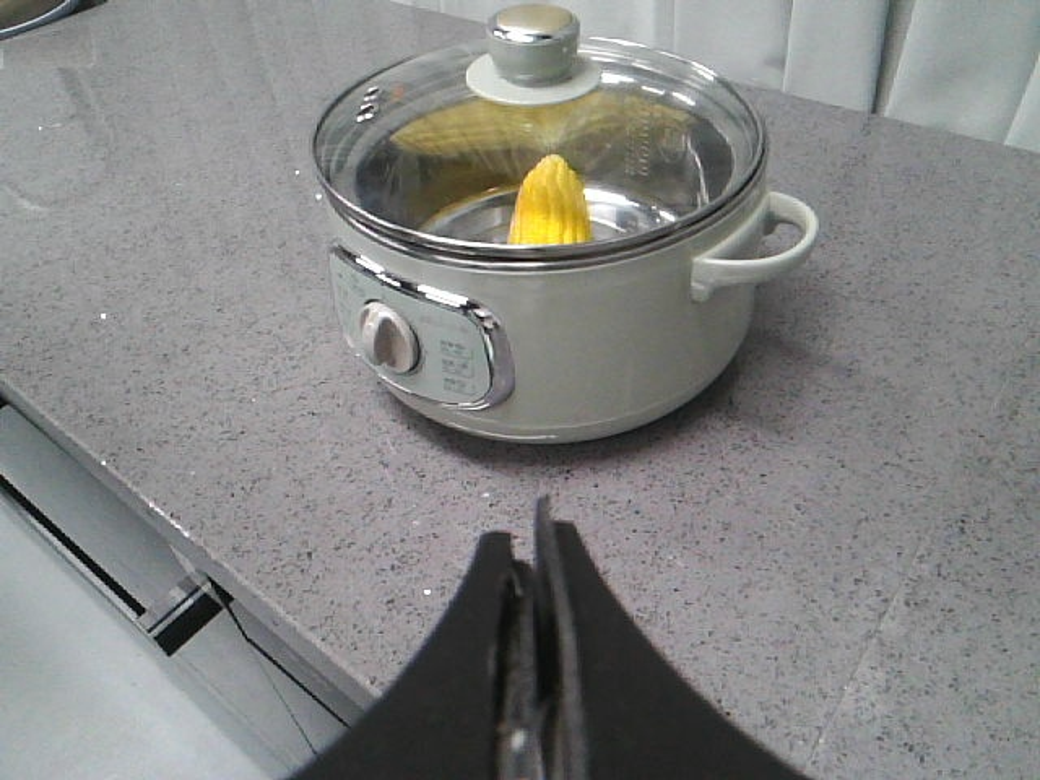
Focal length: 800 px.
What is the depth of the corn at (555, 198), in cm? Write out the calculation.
Real size: about 4.0 cm
Edges: (517, 200), (584, 198)
Apparent size = sqrt((584 - 517)^2 + (200 - 198)^2) = 67 px
Distance from the camera = focal length * real size / apparent size = 800 * 4.0 / 67 = 47.8 cm
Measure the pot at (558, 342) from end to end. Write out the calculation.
Real size: about 24.4 cm
Edges: (344, 331), (760, 125)
Apparent size = sqrt((760 - 344)^2 + (331 - 125)^2) = 464 px
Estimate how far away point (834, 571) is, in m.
0.382
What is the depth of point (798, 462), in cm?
43.2
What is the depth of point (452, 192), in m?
0.526
